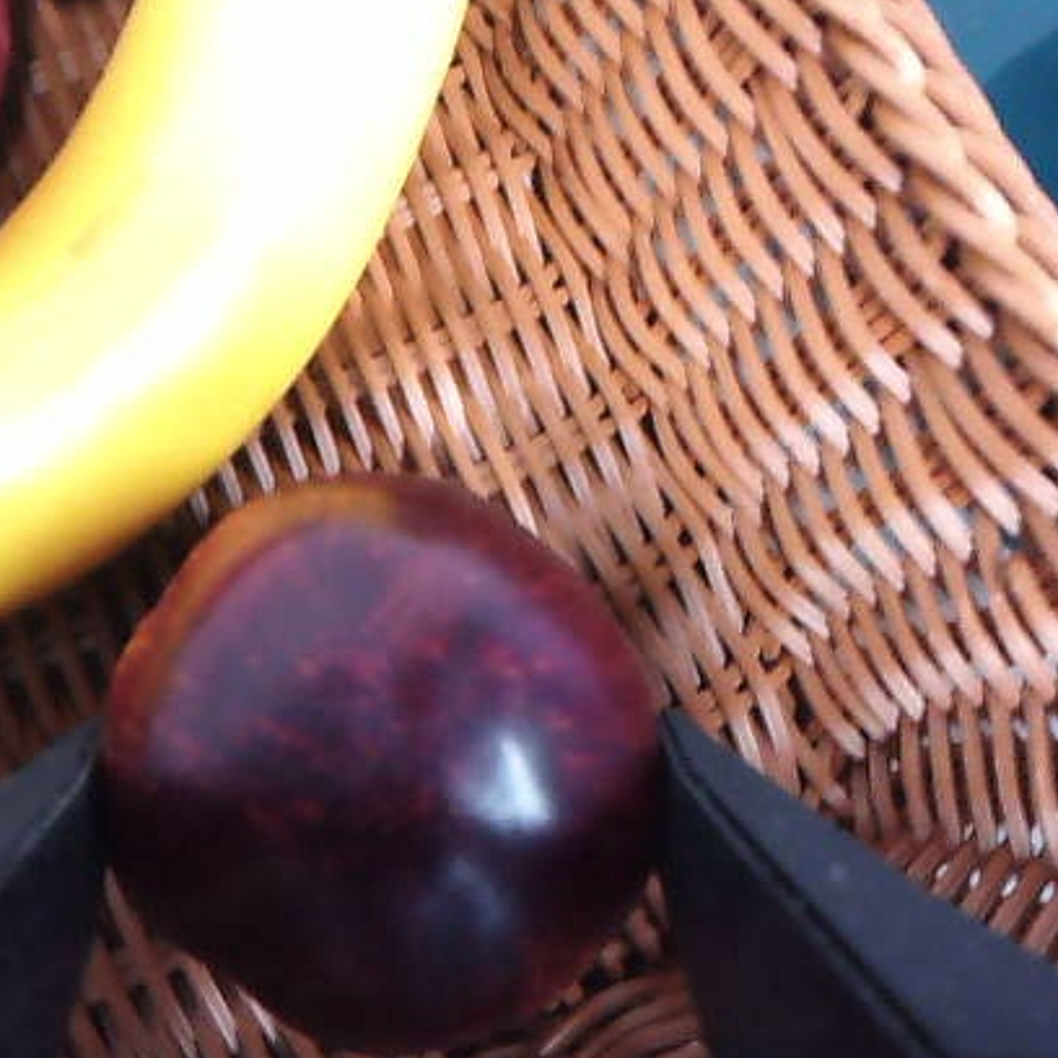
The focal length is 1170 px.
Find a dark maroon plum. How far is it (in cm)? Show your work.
Location: (379, 766)
Edges: (160, 602), (619, 922)
Span in pixels = √((619 − 160)² + (922 − 602)²) = 560 px
True span ≈ 5.4 cm
Distance = focal length × true span ÷ span in pixels = 1170 × 5.4 ÷ 560 = 11.3 cm
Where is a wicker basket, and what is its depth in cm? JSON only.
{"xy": [724, 296], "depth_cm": 16.6}
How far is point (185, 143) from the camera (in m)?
0.142
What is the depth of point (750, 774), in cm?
10.5
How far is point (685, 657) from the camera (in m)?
0.173
